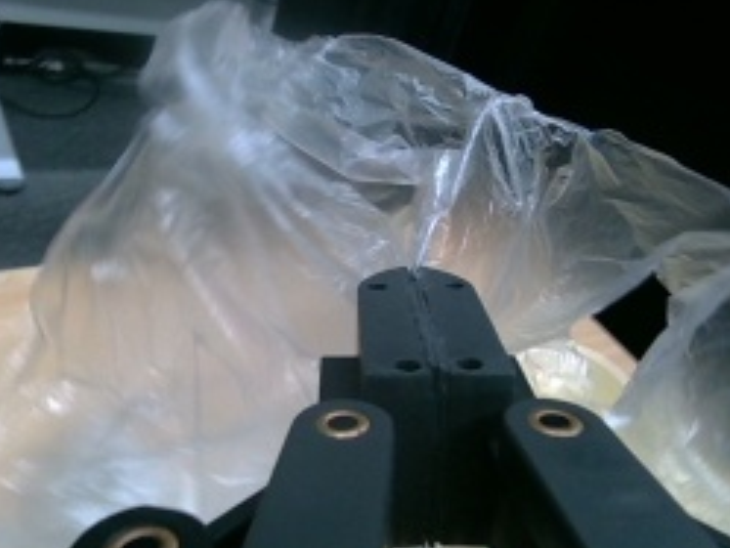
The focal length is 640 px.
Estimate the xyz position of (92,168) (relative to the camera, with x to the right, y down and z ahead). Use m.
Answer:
(-0.715, -0.277, 1.653)

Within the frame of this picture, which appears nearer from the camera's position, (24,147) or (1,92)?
(24,147)

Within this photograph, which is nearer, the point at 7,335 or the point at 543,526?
the point at 543,526

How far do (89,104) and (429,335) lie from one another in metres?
2.048

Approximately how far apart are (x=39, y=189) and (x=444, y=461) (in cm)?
166.4

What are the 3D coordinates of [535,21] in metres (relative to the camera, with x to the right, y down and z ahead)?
(0.375, -0.557, 1.426)

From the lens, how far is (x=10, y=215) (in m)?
1.422

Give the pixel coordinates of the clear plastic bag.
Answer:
(282, 212)

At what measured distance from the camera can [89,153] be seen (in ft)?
5.585

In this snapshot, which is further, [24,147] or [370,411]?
[24,147]

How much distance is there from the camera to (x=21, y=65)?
1926 mm

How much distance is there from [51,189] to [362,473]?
1.679 m

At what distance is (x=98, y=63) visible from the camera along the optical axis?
2085mm

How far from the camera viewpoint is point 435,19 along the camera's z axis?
7.731 feet

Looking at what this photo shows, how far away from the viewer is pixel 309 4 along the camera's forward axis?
223.4 centimetres

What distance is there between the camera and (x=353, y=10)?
2311 millimetres

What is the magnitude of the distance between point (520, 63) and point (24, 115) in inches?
52.00

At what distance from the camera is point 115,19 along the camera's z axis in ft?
5.787
